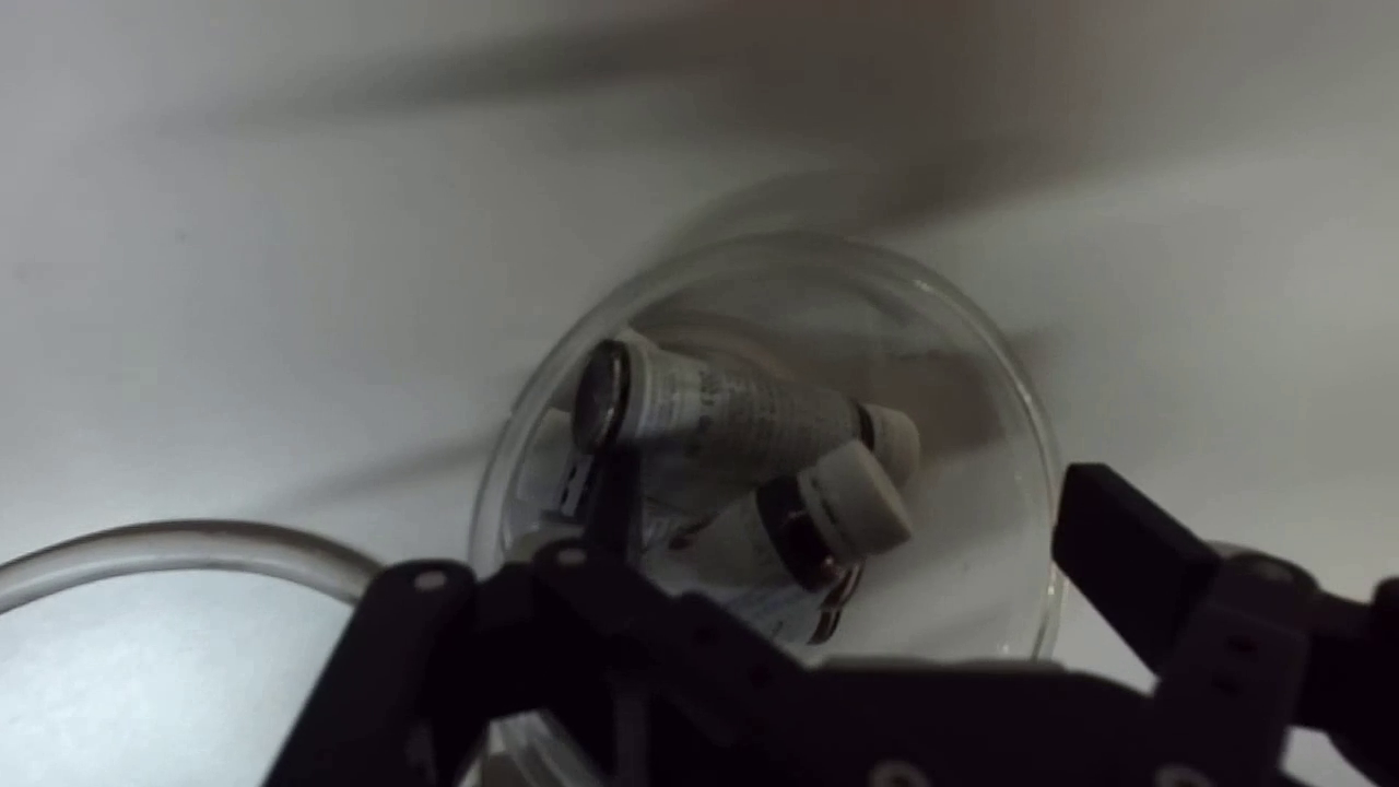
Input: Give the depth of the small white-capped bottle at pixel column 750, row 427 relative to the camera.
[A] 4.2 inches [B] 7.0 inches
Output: B
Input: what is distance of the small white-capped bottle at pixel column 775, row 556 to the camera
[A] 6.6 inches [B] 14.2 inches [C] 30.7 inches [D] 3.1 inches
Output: A
